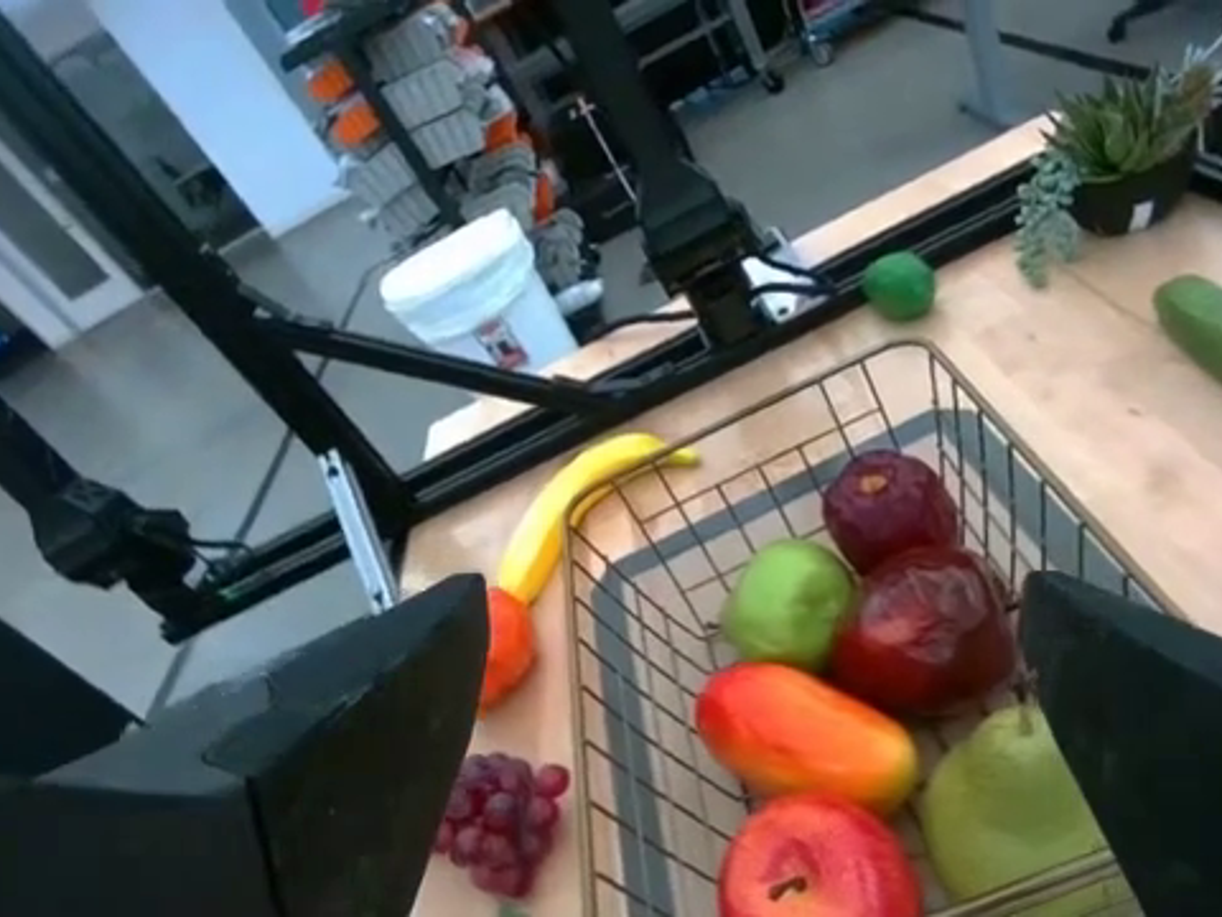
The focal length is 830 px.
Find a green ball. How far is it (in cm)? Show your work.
Position in the image: (899, 281)
Endpoints: (861, 286), (935, 286)
Size in pixels = 935 − 861 = 74 px
Actual size ≈ 5.8 cm
Depth = focal length × actual size / size in pixels = 830 × 5.8 / 74 = 65.1 cm
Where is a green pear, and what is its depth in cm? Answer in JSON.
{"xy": [790, 599], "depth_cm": 42.2}
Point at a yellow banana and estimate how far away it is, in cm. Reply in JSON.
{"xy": [530, 556], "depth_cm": 61.3}
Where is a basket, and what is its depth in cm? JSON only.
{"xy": [665, 803], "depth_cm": 44.2}
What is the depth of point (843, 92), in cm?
360.3
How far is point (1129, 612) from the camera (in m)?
0.089
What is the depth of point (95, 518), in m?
0.713
